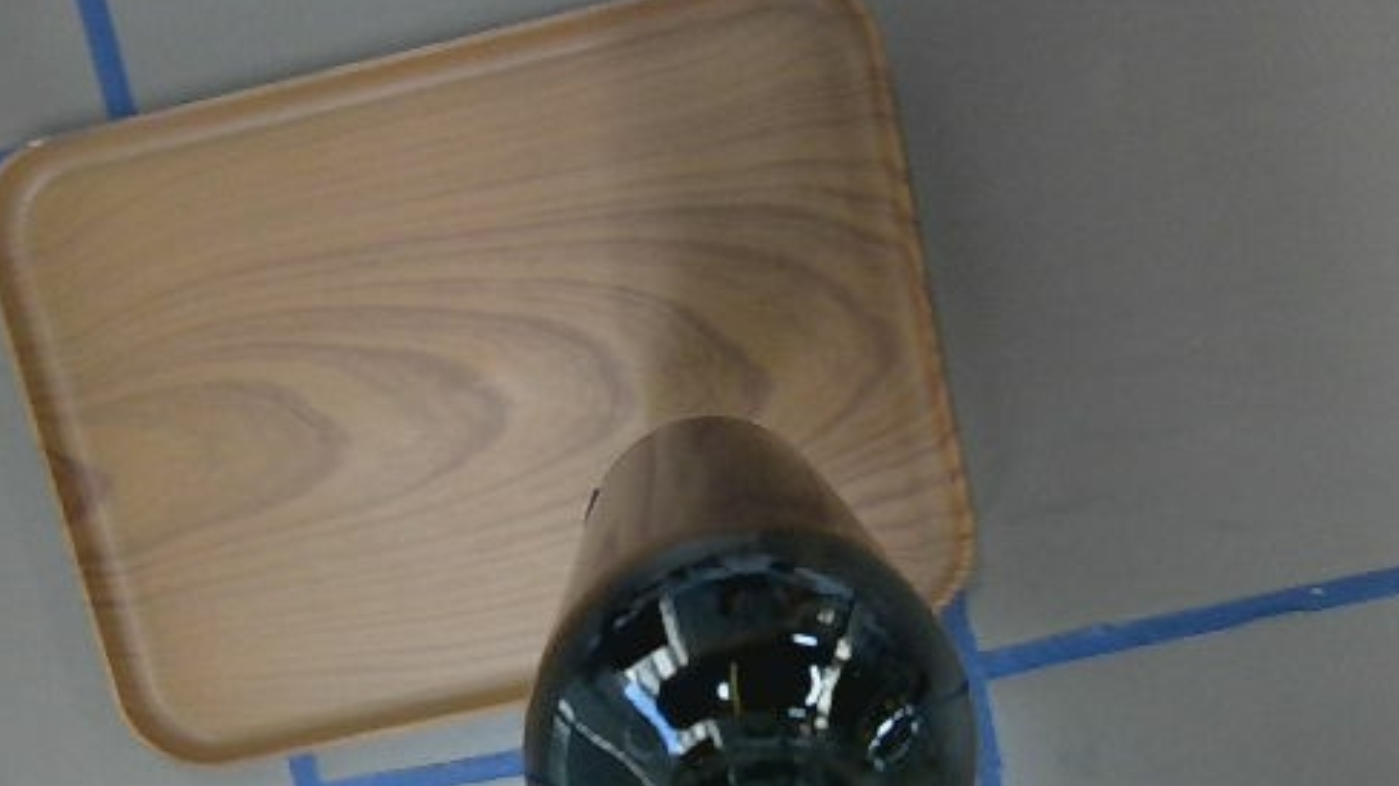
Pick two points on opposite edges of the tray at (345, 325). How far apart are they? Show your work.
True span ≈ 30.9 cm
Edges: (54, 470), (922, 268)
Span in the image = √((922 − 54)² + (470 − 268)²) = 891 px
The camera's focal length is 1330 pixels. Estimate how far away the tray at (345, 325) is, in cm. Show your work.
Distance from the camera = focal length × true span ÷ span in the image = 1330 × 30.9 ÷ 891 = 46.1 cm
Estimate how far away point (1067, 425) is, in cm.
45.6
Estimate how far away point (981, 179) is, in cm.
44.3
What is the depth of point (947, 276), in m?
0.448
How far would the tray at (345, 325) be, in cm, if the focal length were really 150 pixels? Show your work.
Distance from the camera = focal length × true span ÷ span in the image = 150 × 30.9 ÷ 891 = 5.2 cm
